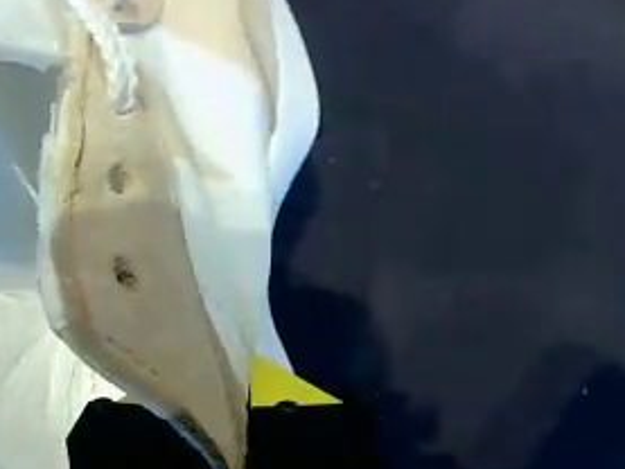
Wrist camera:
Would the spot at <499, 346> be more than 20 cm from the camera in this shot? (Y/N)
Y
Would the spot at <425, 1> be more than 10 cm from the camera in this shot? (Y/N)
Y
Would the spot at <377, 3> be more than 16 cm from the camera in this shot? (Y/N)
Y
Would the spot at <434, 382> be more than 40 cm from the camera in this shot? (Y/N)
N
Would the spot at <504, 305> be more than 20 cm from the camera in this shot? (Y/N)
Y
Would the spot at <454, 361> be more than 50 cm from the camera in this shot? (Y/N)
N
